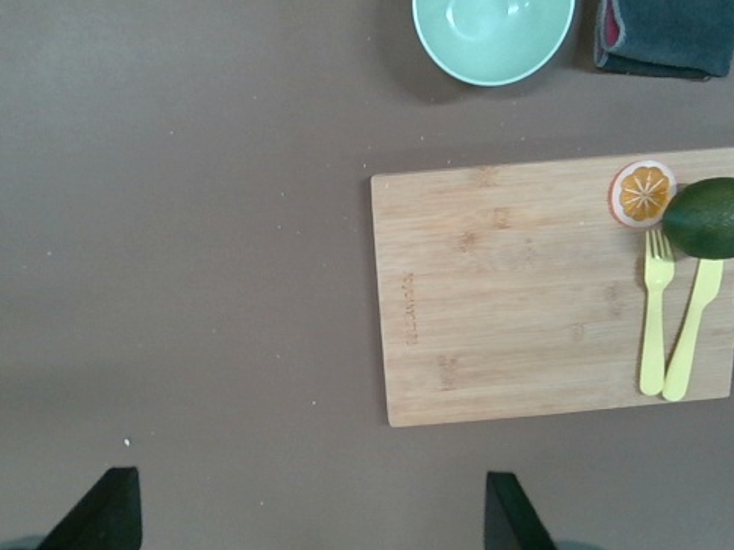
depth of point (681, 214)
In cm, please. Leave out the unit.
47.2
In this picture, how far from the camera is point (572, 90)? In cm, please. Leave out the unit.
49.8
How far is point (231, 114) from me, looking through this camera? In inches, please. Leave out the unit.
19.4
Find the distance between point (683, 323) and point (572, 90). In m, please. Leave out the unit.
0.235
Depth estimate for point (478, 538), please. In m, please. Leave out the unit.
0.610
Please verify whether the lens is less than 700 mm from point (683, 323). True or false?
True
